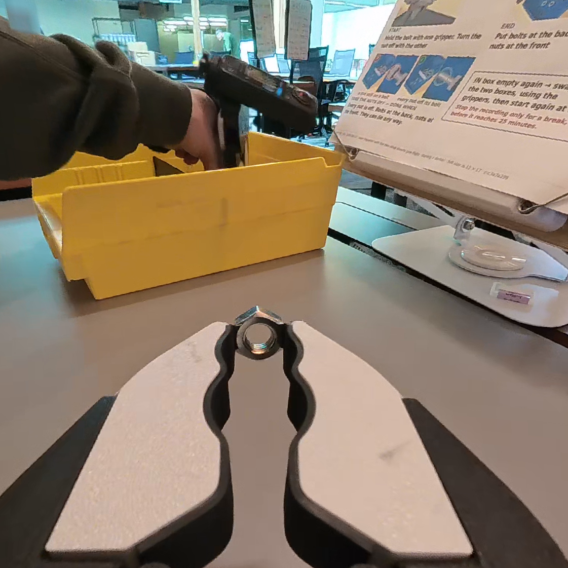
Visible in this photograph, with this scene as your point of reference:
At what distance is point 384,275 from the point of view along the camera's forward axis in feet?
1.437

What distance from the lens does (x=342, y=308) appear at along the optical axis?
37.2cm

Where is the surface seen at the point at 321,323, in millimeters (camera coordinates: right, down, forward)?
(31, 36, 346)

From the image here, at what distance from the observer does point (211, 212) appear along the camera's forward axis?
0.390m

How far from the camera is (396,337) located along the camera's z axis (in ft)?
1.083

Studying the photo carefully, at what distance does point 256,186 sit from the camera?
0.405m

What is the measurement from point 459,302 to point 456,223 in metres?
0.159

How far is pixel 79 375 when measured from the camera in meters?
0.271

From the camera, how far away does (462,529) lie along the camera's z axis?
0.206 ft

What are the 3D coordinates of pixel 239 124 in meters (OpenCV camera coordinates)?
(-0.050, -0.169, 0.484)

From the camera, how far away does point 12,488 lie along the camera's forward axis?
0.065 m

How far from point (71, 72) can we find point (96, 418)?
0.358 m

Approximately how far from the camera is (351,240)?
0.538m

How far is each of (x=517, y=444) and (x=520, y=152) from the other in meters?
0.195

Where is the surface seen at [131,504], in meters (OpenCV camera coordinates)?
(-0.026, 0.038, 0.063)
